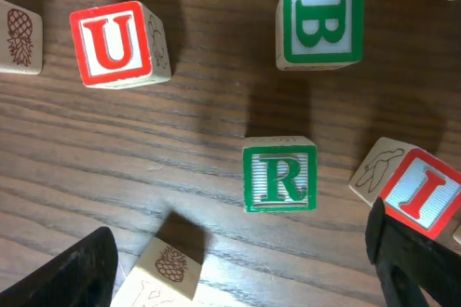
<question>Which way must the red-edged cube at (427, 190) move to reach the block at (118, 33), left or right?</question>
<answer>left</answer>
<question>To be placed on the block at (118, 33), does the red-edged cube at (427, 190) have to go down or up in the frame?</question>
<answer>up</answer>
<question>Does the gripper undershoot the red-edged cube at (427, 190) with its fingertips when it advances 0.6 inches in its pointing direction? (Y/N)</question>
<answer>Y.</answer>
